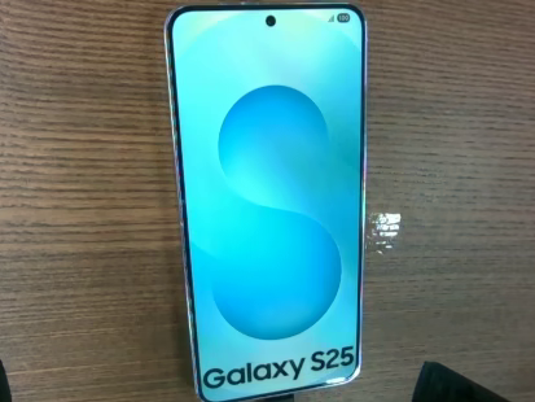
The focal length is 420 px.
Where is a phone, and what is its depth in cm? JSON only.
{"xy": [264, 60], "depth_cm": 14.1}
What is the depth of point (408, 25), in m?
0.159
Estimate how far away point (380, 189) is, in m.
0.171
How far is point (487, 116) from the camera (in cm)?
17.5
